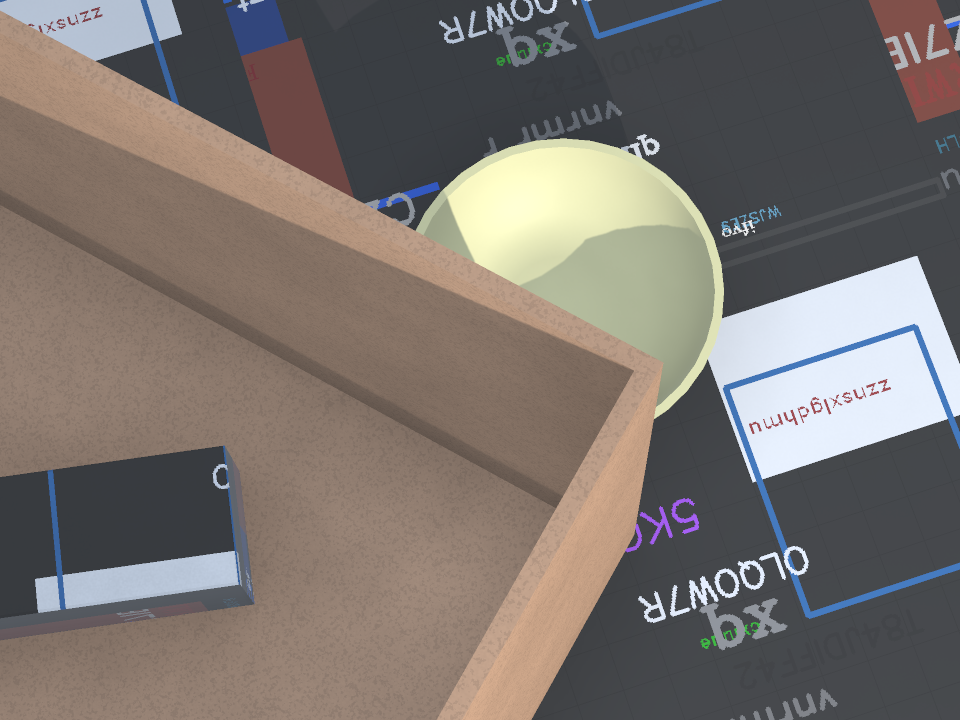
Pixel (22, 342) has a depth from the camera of 82.5cm.
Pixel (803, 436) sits 81.1cm from the camera.
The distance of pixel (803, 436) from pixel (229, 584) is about 20.1cm.
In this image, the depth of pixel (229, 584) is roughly 76.1cm.
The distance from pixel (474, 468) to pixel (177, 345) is 11.1cm.
